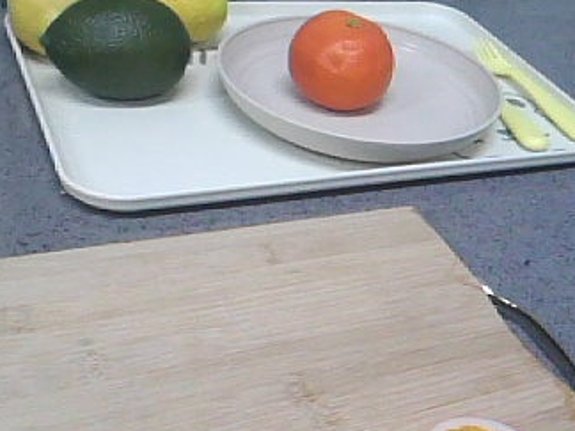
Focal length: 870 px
Seen in the photo, is the tray seen at (185,149) positioned left or right of the plate seen at (441,105)? left
Is the width of the orange seen at (343,61) smaller than 0.03 meters? no
To reach the orange seen at (343,61), which way would the tray seen at (185,149) need to slide across the image, right or left? right
Determine whether the orange seen at (343,61) is down or up from the tray seen at (185,149) in the image. up
